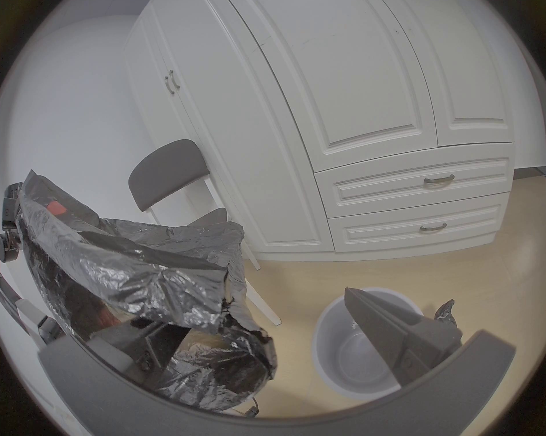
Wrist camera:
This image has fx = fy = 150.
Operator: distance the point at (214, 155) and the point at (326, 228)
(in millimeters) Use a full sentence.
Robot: Taking depth into account, the point at (214, 155) and the point at (326, 228) are 558 millimetres apart.
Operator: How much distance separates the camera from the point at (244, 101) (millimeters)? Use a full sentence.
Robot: In this image, the depth of the point at (244, 101) is roughly 410 millimetres.
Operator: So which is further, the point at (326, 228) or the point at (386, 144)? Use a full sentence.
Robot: Depth comparison of the point at (326, 228) and the point at (386, 144): the farther is the point at (326, 228).
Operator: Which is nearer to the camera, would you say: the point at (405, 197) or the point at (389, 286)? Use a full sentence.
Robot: Between the point at (405, 197) and the point at (389, 286), the lens is nearest to the point at (405, 197).
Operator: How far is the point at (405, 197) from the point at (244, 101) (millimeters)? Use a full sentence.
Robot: The direct distance between the point at (405, 197) and the point at (244, 101) works out to 611 millimetres.
